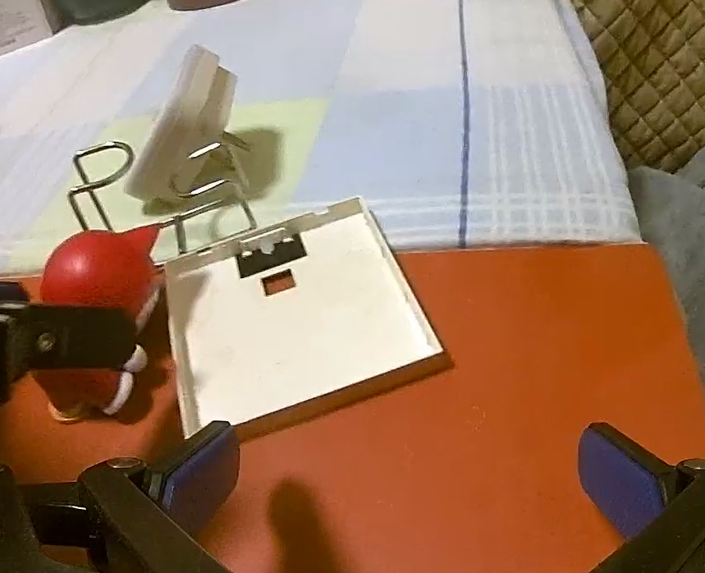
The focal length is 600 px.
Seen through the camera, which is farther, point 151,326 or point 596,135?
point 596,135

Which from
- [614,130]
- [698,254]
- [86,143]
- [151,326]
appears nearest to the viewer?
[151,326]

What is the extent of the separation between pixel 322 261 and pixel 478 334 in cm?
7.0

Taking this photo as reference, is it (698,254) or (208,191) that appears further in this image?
(698,254)

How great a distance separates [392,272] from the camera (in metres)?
0.23

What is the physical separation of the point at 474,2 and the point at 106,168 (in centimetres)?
27.5

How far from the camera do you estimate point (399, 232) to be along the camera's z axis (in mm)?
246

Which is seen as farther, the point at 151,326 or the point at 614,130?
the point at 614,130

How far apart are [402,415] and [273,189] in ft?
0.45

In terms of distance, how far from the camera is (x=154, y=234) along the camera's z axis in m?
0.23

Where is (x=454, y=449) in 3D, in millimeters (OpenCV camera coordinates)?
(30, 49, 177)

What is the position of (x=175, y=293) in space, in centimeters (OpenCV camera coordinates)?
(-7.2, 0.3, 24.1)

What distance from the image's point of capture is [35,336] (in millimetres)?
162

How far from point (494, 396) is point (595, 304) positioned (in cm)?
5.3

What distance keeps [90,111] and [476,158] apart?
0.27 meters

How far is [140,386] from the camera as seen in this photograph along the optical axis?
0.21m

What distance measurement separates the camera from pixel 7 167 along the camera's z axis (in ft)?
1.17

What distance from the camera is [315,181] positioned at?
0.28 meters

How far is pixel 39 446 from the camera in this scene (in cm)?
20.2

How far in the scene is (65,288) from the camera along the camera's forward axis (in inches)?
8.08

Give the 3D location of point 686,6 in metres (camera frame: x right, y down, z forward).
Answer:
(0.313, -0.270, 0.480)

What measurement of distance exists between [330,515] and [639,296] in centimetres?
13.2

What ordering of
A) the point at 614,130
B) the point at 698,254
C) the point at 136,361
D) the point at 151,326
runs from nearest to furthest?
1. the point at 136,361
2. the point at 151,326
3. the point at 698,254
4. the point at 614,130
